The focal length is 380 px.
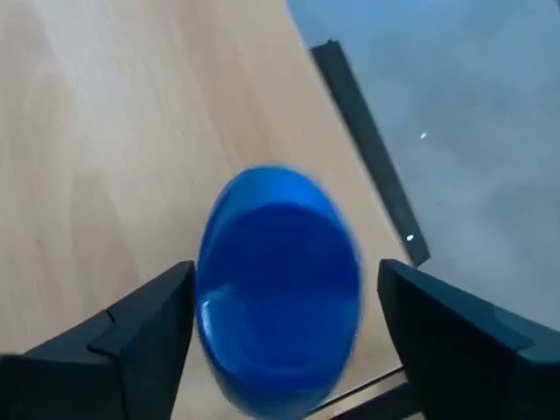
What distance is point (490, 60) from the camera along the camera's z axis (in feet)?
4.468

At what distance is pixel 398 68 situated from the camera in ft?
4.329

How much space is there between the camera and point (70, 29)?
183 mm

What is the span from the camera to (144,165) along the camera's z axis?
0.176 m

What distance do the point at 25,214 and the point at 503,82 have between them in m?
1.549

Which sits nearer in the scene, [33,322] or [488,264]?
[33,322]

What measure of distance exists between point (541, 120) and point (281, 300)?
1.579 metres

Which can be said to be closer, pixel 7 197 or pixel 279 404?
pixel 279 404

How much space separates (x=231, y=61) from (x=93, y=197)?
0.310 ft

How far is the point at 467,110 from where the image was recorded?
4.326 feet

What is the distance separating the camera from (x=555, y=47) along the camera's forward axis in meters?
1.399

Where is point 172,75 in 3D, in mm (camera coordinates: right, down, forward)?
(-54, -67, 184)

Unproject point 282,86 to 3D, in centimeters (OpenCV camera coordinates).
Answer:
(0.1, -6.1, 18.8)

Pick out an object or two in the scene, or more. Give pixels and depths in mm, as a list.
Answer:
- blue cap (278, 286): 84 mm

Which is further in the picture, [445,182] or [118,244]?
[445,182]

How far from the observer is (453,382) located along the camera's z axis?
75mm

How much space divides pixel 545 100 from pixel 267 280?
1.620m

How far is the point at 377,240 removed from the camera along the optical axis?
18.0 cm
